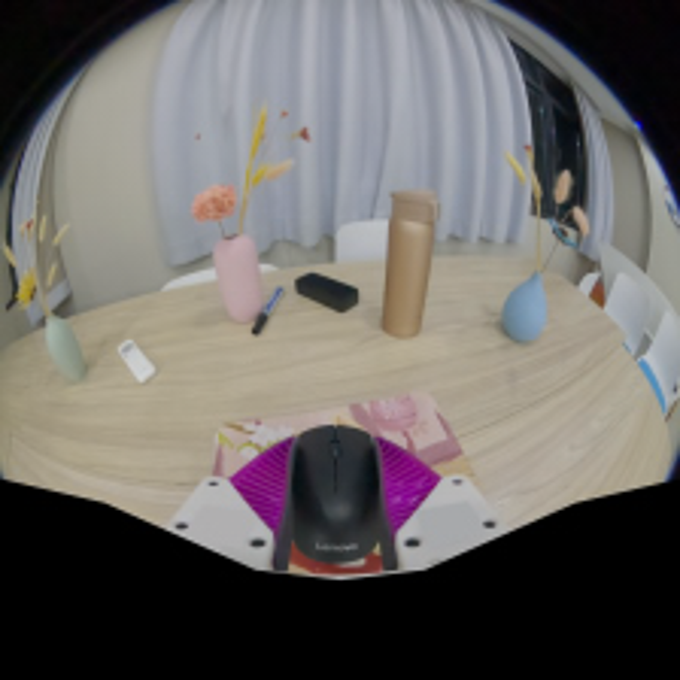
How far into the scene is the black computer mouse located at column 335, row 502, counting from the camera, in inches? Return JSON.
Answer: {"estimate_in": 4.0}
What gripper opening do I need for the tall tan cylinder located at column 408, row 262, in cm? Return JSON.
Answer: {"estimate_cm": 5.7}
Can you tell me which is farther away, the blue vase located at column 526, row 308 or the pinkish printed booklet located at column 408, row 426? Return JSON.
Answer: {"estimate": "blue vase"}
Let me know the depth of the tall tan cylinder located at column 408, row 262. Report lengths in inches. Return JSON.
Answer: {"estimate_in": 12.8}
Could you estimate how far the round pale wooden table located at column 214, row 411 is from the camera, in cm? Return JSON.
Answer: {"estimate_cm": 28.9}
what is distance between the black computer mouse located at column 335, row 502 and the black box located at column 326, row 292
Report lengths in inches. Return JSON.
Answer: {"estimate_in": 15.3}
